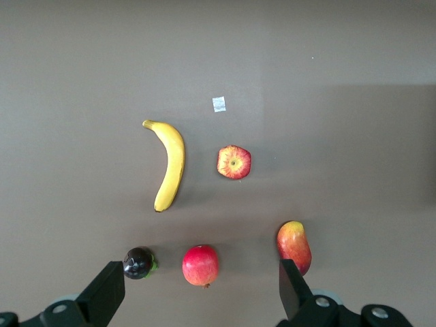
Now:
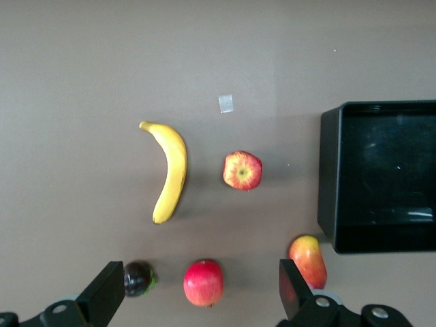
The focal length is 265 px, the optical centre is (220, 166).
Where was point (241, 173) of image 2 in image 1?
[233, 163]
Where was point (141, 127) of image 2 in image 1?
[144, 125]
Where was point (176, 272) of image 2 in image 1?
[175, 257]
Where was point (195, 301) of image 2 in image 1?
[193, 282]
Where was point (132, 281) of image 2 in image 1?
[135, 264]
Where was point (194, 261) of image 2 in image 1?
[192, 246]
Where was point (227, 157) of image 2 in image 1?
[221, 150]
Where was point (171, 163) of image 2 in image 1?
[171, 156]
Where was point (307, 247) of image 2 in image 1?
[293, 231]
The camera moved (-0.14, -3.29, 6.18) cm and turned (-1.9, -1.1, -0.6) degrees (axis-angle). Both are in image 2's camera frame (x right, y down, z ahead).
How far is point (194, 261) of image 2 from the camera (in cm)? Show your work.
In image 1: (192, 246)
Lens distortion: small
Corrected for the turn = (192, 246) rotated by (1.9, 1.1, 0.6) degrees = (197, 236)
Disparity in y = 236 - 261 = -25 px
Pixels from centre = 236 - 166 = 70 px
Depth = (focal length * move down - pixels from centre * move ahead) / disparity = (265 * (-3.29) - 70 * 6.18) / (-25) = (-871.85 - 432.6) / (-25) = -1304.45 / (-25) = 52.2 cm
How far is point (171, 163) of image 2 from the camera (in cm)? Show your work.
In image 1: (171, 156)
Lens distortion: small
Corrected for the turn = (171, 156) rotated by (1.9, 1.1, 0.6) degrees = (176, 147)
Disparity in y = 147 - 163 = -16 px
Pixels from centre = 147 - 166 = -19 px
Depth = (focal length * move down - pixels from centre * move ahead) / disparity = (265 * (-3.29) - (-19) * 6.18) / (-16) = (-871.85 - (-117.42)) / (-16) = -754.43 / (-16) = 47.2 cm
